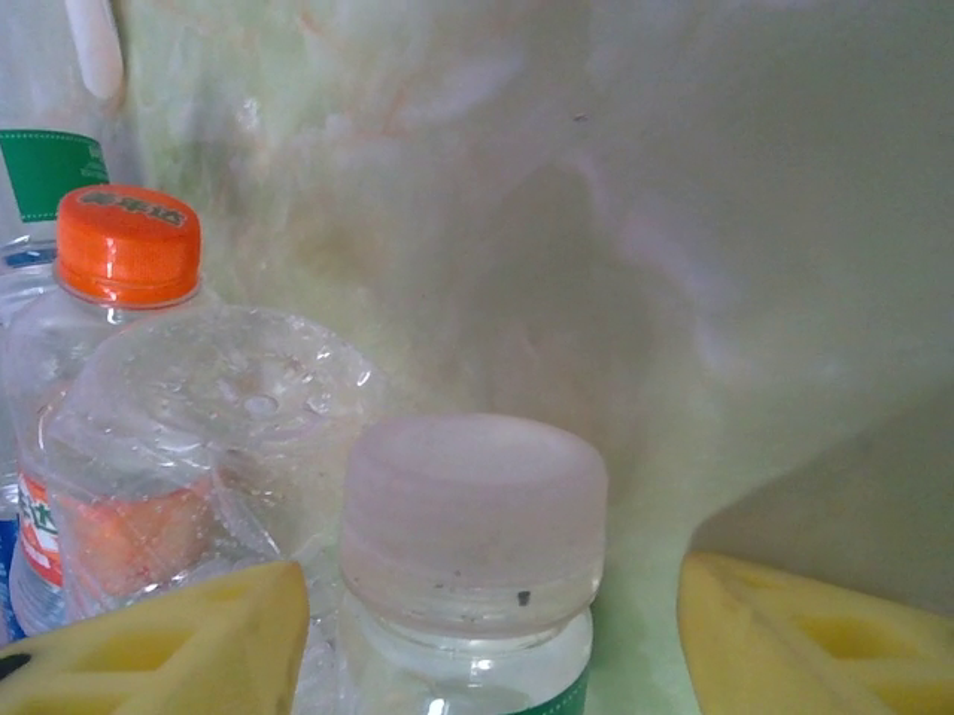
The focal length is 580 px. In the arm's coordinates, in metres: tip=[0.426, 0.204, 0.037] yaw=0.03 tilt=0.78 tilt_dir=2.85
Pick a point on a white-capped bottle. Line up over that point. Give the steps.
White-capped bottle: pixel (474, 522)
Spot straight below the gripper: (492, 585)
Offset right in the picture ≈ 0.009 m (measured parallel to the ground, though from here the point appears left of the landing spot)
Offset up in the picture ≈ 0.019 m
Picture right, in the arm's axes = (cos(yaw), sin(yaw)) = (cos(0.03), sin(0.03)) = (1.000, 0.030)
Picture up, in the arm's axes = (-sin(yaw), cos(yaw)) = (-0.030, 1.000)
Move = offset right × picture right + offset up × picture up = 0.009 × (1.000, 0.030) + 0.019 × (-0.030, 1.000) = (0.008, 0.019) m
Target = tip + move = (0.426, 0.204) + (0.008, 0.019) = (0.434, 0.223) m
Distance to move = √(0.008² + 0.019²) = 0.021 m
Lined up before the move (within 0.02 m)? 0.021 ≥ 0.02, so no
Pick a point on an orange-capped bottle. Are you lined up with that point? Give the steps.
Orange-capped bottle: pixel (127, 246)
Spot straight below the gripper: (492, 585)
Offset right in the picture ≈ -0.090 m
Offset up in the picture ≈ 0.055 m
Picture right, in the arm's axes = (cos(yaw), sin(yaw)) = (cos(0.03), sin(0.03)) = (1.000, 0.030)
Picture up, in the arm's axes = (-sin(yaw), cos(yaw)) = (-0.030, 1.000)
Move = offset right × picture right + offset up × picture up = -0.090 × (1.000, 0.030) + 0.055 × (-0.030, 1.000) = (-0.092, 0.052) m
Target = tip + move = (0.426, 0.204) + (-0.092, 0.052) = (0.334, 0.256) m
Distance to move = √((-0.092)² + 0.052²) = 0.106 m
Lined up (within 0.02 m)? 0.106 ≥ 0.02, so no
